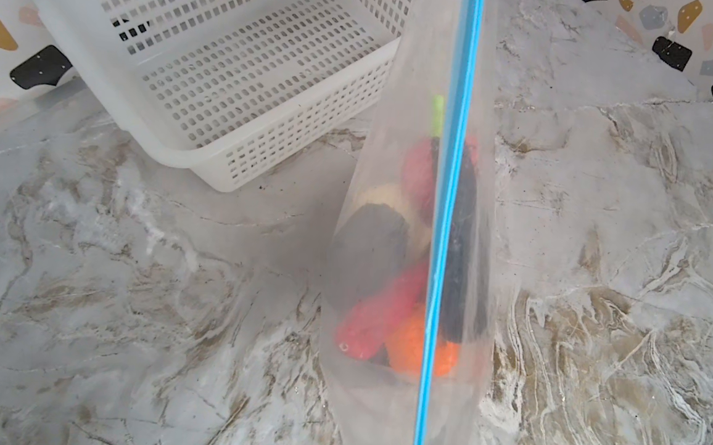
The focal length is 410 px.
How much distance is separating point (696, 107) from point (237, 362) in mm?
638

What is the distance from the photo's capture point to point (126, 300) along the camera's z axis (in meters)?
0.402

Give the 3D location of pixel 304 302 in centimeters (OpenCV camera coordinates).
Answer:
(-4.7, 7.4, 40.1)

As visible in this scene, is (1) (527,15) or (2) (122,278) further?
(1) (527,15)

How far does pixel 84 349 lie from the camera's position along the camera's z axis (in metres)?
0.381

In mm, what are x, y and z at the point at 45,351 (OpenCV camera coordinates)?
(-264, 106, 381)

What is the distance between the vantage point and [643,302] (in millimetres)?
400

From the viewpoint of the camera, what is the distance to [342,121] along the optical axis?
19.15 inches

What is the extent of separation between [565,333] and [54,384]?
46.1 centimetres

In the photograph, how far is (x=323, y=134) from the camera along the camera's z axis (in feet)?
1.592

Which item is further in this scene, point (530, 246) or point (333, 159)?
point (333, 159)

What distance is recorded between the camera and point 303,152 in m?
0.484

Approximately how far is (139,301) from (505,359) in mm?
345

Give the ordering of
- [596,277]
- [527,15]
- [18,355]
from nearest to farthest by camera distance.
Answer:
[18,355], [596,277], [527,15]

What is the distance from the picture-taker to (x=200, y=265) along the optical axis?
0.419m

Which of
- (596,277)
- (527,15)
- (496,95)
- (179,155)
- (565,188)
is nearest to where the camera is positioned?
(179,155)

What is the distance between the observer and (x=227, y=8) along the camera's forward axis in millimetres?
558

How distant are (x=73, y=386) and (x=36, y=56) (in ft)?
1.130

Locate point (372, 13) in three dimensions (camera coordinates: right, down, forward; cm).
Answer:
(2.5, -24.1, 56.2)

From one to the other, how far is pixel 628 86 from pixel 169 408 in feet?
2.093

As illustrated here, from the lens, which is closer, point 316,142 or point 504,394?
point 504,394

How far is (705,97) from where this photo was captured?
1.774 ft

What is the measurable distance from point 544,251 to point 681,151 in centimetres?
24.5
